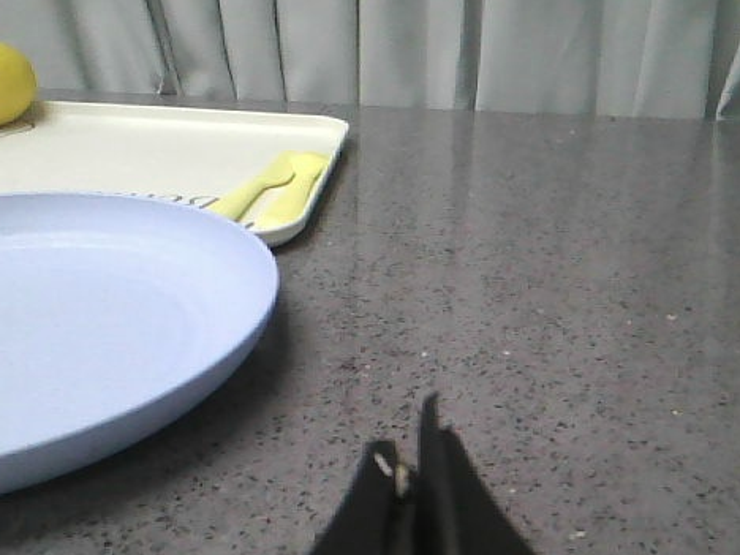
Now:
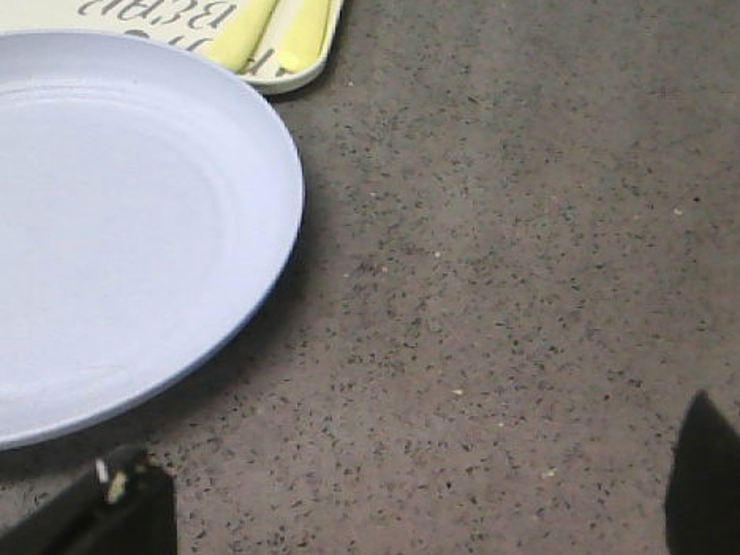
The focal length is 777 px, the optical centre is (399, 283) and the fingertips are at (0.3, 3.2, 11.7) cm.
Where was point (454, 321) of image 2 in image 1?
[448, 405]
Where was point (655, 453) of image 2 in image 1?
[702, 511]
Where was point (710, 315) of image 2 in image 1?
[730, 392]
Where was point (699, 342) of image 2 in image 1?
[724, 413]
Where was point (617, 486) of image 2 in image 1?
[663, 544]
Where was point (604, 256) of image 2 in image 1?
[603, 351]
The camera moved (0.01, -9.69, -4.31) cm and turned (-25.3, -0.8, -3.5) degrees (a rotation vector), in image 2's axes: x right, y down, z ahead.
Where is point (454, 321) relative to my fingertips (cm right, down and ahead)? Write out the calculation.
Same point in image 1: (448, 405)
Lens distortion: small
Corrected for the turn = (448, 405) rotated by (25.3, 0.8, 3.5) degrees = (464, 58)
Disparity in y = 58 - 321 = -263 px
Pixels from centre = 58 - 283 = -225 px
Depth = (focal length * move down - pixels from centre * move ahead) / disparity = (777 * (-9.69) - (-225) * (-4.31)) / (-263) = (-7529.13 - 969.75) / (-263) = -8498.88 / (-263) = 32.3 cm
Right of the camera = (x - centre x) * depth / focal length = (454 - 399) * 32.3 / 777 = 2.3 cm
Down from the camera = (y - centre y) * depth / focal length = (321 - 283) * 32.3 / 777 = 1.6 cm
From the fingertips = (right, down, depth) - fingertips = (2.3, 1.6, 32.3) - (0.3, 3.2, 11.7) = (2.0, -1.6, 20.6) cm
Between the fingers? no
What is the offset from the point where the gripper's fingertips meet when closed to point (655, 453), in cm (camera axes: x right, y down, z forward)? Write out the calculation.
Same point in image 1: (702, 511)
Lens distortion: small
Corrected for the turn = (702, 511) rotated by (25.3, 0.8, 3.5) degrees = (701, 179)
Disparity in y = 179 - 453 = -274 px
Pixels from centre = 179 - 283 = -104 px
Depth = (focal length * move down - pixels from centre * move ahead) / disparity = (777 * (-9.69) - (-104) * (-4.31)) / (-274) = (-7529.13 - 448.24) / (-274) = -7977.37 / (-274) = 29.1 cm
Right of the camera = (x - centre x) * depth / focal length = (655 - 399) * 29.1 / 777 = 9.6 cm
Down from the camera = (y - centre y) * depth / focal length = (453 - 283) * 29.1 / 777 = 6.4 cm
From the fingertips = (right, down, depth) - fingertips = (9.6, 6.4, 29.1) - (0.3, 3.2, 11.7) = (9.3, 3.2, 17.4) cm
Between the fingers? no
